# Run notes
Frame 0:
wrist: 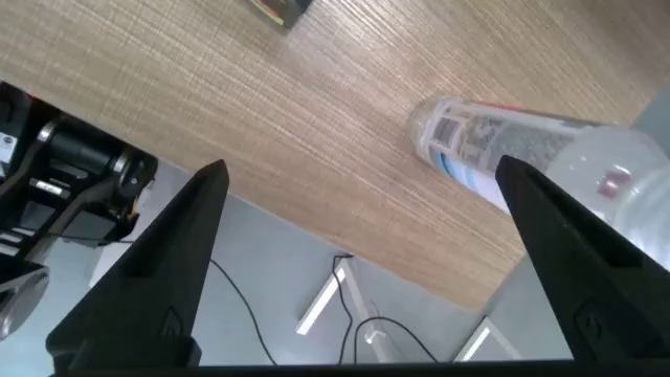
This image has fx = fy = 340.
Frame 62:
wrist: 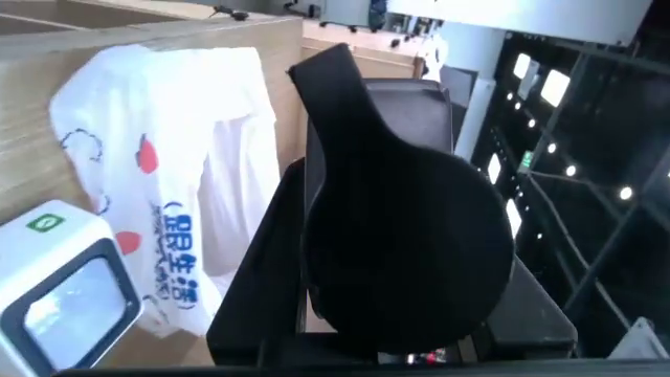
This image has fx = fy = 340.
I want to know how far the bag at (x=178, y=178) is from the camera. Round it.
The bag at (x=178, y=178) sits about 27 centimeters away.
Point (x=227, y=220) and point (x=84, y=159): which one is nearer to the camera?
Point (x=84, y=159), I think.
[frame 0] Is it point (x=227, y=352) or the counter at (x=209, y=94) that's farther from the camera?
My answer is point (x=227, y=352).
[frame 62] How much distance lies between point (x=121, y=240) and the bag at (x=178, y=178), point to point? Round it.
Just about 10 centimeters.
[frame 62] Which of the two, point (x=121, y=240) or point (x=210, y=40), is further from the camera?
My answer is point (x=210, y=40).
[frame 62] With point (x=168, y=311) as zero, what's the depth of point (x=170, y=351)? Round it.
That's about 20 centimeters.
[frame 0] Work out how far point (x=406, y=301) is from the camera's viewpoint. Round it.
It's roughly 133 centimeters from the lens.
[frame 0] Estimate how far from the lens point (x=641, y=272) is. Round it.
7 centimeters from the camera.
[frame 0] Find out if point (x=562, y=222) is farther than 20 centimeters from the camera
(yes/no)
No.
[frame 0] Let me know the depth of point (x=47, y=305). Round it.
Roughly 98 centimeters from the viewpoint.
